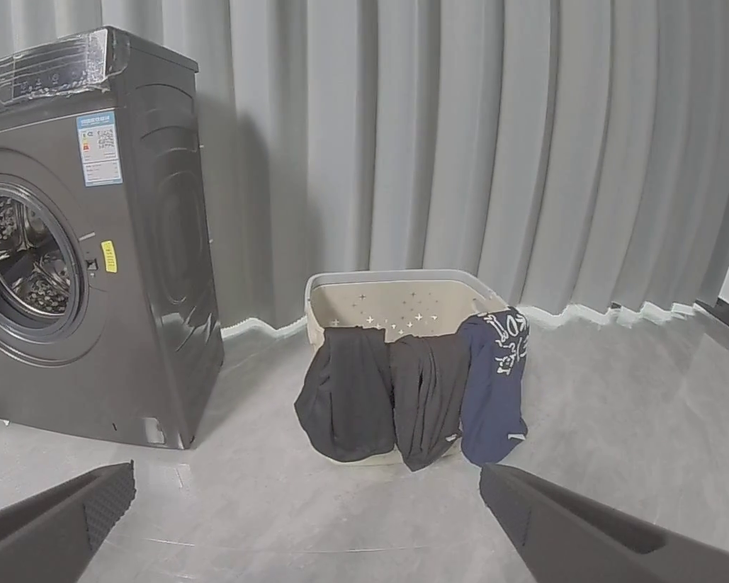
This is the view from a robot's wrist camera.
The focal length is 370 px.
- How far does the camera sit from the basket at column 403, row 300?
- 868 mm.
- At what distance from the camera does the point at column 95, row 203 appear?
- 473 mm.
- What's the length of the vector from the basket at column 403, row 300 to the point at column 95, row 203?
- 662 mm.
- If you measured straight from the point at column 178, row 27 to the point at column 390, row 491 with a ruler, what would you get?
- 1282 mm.
